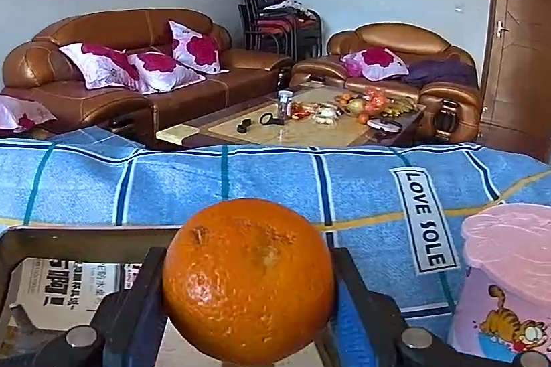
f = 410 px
- Along the camera's left-right direction, which way would the cartoon cat have to move to get farther from the orange seen at (x=249, y=290): left or right?
[A] left [B] right
- B
- To slide the orange seen at (x=249, y=290) toward the cartoon cat, which way should I push it, right or left, from the camera's view?
[A] left [B] right
- B
- If air were blown at the pink tin box seen at (x=547, y=271) from the photo's middle outward, which way would the pink tin box seen at (x=547, y=271) be pushed, left or right?
[A] right [B] left
- A
- If you ran a tape measure from the lens to each object, which of the cartoon cat or the orange seen at (x=249, y=290) would give the smaller reading?
[A] the cartoon cat [B] the orange
- B
- Does the cartoon cat fall short of being as close to the camera as the orange seen at (x=249, y=290)?
[A] yes [B] no
- A
